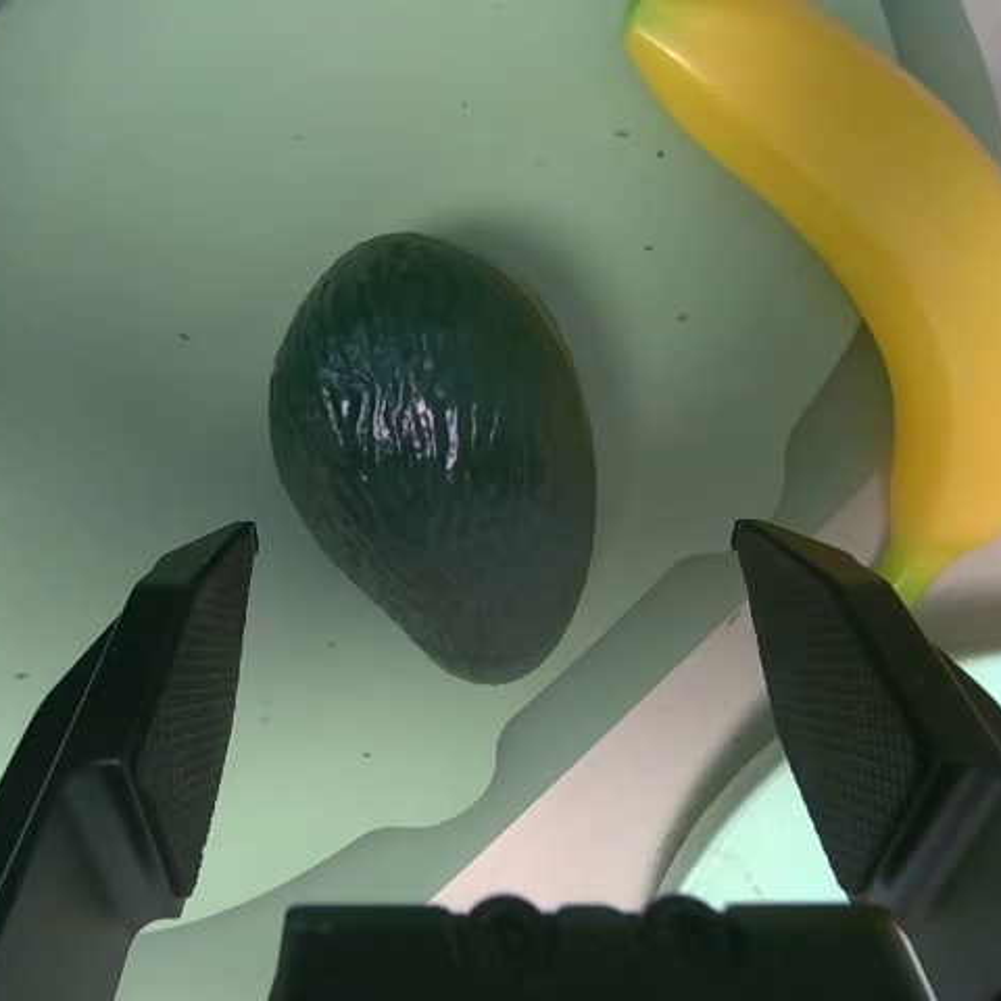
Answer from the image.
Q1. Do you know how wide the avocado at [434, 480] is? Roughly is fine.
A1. Approx. 8 centimeters

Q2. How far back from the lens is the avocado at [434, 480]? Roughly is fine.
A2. Approx. 14 centimeters

